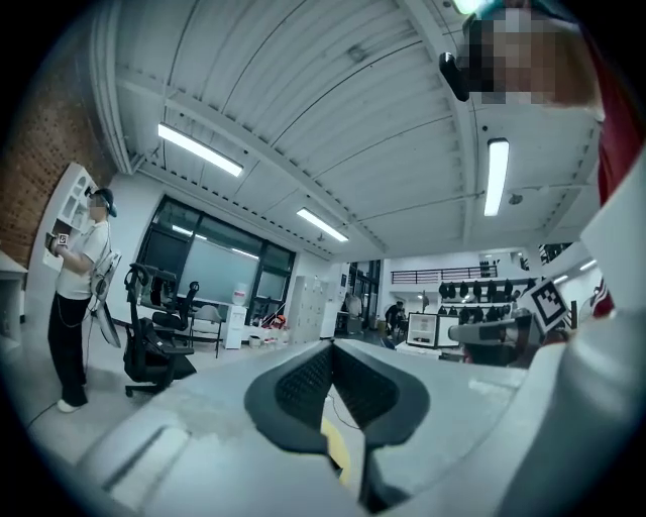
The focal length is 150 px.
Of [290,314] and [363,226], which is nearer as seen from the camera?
[363,226]

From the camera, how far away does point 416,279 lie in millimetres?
5757

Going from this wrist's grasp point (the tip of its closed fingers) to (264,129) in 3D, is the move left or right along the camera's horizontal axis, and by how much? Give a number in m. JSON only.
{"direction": "left", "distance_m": 0.702}

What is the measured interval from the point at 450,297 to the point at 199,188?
503.3 cm

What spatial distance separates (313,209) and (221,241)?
86.17 inches

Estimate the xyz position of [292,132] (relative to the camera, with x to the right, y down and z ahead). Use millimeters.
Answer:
(-383, -1435, 1355)

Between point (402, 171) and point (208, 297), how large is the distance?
4.050 m

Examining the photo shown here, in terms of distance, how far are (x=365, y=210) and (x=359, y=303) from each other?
380.6 cm

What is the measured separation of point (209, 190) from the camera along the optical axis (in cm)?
243.3

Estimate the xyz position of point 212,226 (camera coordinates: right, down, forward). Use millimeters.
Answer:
(-2533, -806, 2865)

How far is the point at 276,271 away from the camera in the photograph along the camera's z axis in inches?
155.12

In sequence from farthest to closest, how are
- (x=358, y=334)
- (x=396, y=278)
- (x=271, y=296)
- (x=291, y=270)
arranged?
(x=396, y=278), (x=358, y=334), (x=291, y=270), (x=271, y=296)

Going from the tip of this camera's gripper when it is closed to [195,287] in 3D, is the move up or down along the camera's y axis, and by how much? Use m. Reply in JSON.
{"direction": "down", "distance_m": 0.355}

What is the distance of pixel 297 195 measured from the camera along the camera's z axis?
242.1cm

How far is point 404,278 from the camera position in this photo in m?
5.957

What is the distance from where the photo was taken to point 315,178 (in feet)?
6.549

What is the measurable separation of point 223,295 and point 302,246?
7.563 ft

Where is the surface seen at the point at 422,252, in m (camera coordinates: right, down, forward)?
(2.235, -0.238, 3.234)

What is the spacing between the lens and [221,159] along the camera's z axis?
131.4 centimetres

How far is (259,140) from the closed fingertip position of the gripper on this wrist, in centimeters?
213.6

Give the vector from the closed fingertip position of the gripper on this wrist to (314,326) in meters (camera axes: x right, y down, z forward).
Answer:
(-0.335, 1.599, 3.663)

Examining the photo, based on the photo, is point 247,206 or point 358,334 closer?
point 247,206

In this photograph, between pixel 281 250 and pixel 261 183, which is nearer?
pixel 261 183

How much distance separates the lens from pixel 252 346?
109.34 inches

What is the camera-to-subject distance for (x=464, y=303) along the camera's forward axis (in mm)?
1958

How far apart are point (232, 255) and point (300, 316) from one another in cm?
212.9

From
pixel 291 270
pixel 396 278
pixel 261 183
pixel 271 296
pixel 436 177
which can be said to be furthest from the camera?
pixel 396 278
